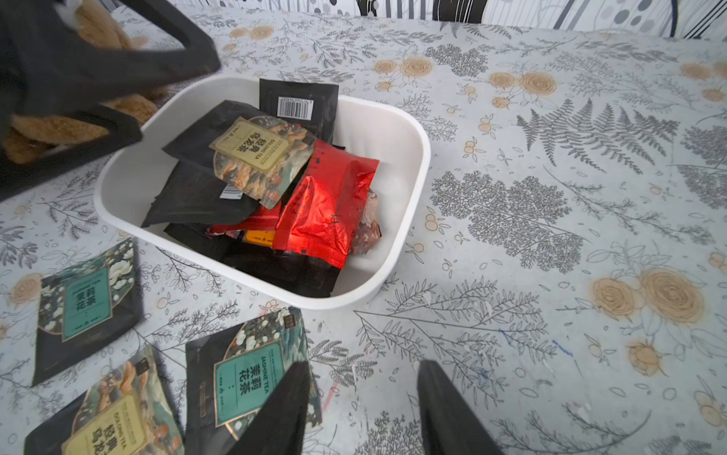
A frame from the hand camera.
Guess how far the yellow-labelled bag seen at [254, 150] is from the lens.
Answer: 0.200m, roughly.
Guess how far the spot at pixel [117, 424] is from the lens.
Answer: 0.179m, roughly.
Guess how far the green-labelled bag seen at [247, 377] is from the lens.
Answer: 0.187m, roughly.
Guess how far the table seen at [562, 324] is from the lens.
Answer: 0.193m, roughly.
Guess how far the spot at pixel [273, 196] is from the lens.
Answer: 0.183m, roughly.
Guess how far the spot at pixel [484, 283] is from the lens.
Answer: 0.211m, roughly.
